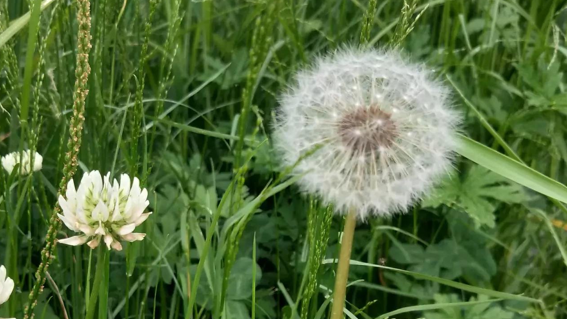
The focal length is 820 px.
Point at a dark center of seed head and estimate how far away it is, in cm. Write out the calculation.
Location: (367, 129)
Edge pixels: (338, 130), (396, 129)
Apparent span = sqrt((396 - 338)^2 + (130 - 129)^2) = 58 px
Real span: about 1.5 cm
Distance = focal length * real span / apparent span = 820 * 1.5 / 58 = 21.2 cm
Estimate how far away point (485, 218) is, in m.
0.323
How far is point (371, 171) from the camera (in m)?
0.207
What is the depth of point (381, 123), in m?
0.207
